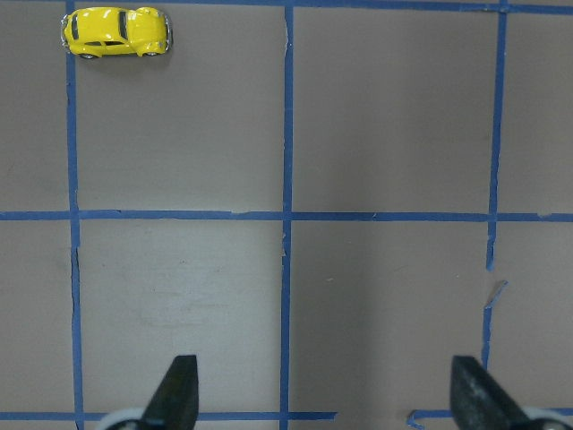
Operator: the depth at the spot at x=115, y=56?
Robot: 46.4 cm
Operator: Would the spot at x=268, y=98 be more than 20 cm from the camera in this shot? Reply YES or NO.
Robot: YES
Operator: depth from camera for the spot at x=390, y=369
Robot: 50.2 cm
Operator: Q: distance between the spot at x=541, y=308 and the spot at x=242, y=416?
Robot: 38.5 cm
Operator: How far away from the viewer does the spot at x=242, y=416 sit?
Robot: 49.8 cm
